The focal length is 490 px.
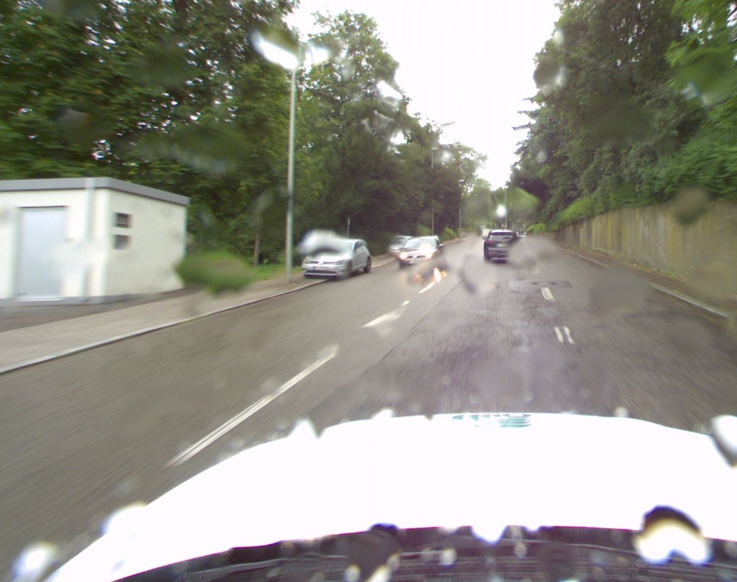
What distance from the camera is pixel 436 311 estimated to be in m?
9.31

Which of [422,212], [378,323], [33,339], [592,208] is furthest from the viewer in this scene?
[422,212]

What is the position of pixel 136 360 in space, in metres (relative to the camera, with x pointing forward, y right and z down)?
(7.50, -2.88, 0.84)

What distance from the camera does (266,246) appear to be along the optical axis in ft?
155

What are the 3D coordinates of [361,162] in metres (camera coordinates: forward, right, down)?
(30.61, -0.21, -7.87)

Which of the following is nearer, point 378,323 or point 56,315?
point 378,323

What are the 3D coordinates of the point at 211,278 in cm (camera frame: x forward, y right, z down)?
(1804, -491, -52)

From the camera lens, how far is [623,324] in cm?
720

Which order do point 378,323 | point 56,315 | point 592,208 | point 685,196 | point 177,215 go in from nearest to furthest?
point 378,323 → point 685,196 → point 56,315 → point 177,215 → point 592,208

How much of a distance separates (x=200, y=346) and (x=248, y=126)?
15.5 m

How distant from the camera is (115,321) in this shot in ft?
36.8

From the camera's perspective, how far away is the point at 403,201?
3374 cm

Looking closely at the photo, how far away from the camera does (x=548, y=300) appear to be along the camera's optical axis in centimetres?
1022

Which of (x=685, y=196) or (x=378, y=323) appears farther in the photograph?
(x=685, y=196)

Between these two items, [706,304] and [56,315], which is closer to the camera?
[706,304]

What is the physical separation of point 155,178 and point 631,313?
17.9 meters

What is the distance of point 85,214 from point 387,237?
2362 cm

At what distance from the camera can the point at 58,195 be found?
46.0ft

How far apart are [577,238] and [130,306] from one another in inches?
1227

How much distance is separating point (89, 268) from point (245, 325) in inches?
243

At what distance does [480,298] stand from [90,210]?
977 cm

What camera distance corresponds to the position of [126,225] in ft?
47.1

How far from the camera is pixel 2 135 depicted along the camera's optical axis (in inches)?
721
